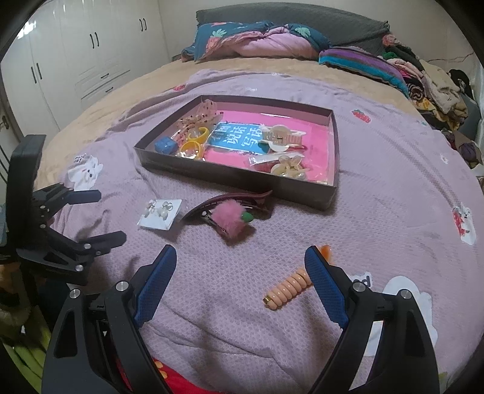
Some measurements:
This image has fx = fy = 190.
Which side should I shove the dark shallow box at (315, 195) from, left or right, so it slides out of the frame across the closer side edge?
Left

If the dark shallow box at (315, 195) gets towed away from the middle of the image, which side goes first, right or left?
Right

